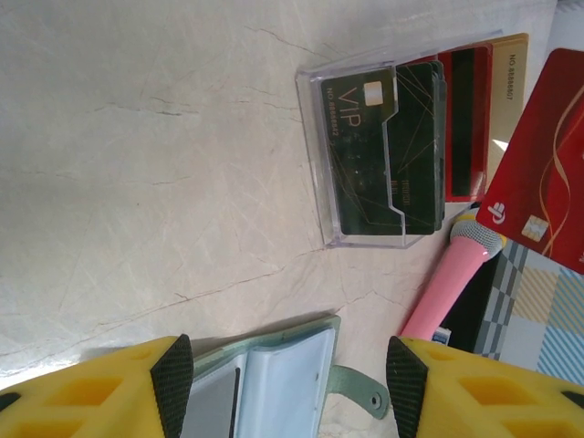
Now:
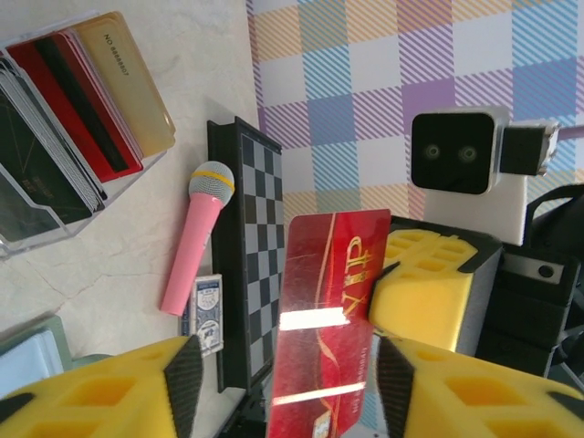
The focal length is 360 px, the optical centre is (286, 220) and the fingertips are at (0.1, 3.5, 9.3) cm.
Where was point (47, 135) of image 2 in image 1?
[438, 142]
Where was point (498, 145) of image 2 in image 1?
out of view
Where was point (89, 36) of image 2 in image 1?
[498, 53]
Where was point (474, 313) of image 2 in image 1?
out of view
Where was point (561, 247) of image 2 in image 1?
out of view
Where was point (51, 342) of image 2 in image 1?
[332, 341]
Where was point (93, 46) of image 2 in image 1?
[496, 64]
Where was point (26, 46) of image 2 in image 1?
[448, 54]
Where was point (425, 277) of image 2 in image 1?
out of view
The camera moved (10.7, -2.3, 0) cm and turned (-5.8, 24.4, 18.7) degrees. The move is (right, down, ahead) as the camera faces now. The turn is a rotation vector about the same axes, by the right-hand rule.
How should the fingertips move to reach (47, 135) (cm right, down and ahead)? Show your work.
Same point in image 1: (438, 142)
Lens distortion: small
Without the rotation = (438, 142) rotated by (5.8, -24.4, -18.7) degrees = (244, 90)
Disparity in x = 244 − 47 = 197 px
Pixels from centre = 244 − 286 = -42 px
Depth = (focal length × move right − pixels from centre × move ahead) ÷ disparity = (360 × 10.7 − (-42) × 0) ÷ 197 = (3852 − 0) ÷ 197 = 3852 ÷ 197 = 19.6 cm
Right of the camera ≈ -13.2 cm
Down from the camera ≈ -4.7 cm
From the fingertips = (right, down, depth) − fingertips = (-13.2, -4.7, 19.6) − (0.1, 3.5, 9.3) = (-13.3, -8.2, 10.3) cm
Between the fingers? no
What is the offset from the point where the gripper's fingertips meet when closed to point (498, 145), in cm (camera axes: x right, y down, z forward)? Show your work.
Same point in image 1: out of view, so can't triangulate
Depth by eye ≈ 16.9 cm
Right of the camera ≈ 10.1 cm
Down from the camera ≈ -3.6 cm
From the fingertips = (right, down, depth) − fingertips = (10.1, -3.6, 16.9) − (0.1, 3.5, 9.3) = (10.0, -7.1, 7.6) cm
Between the fingers? no
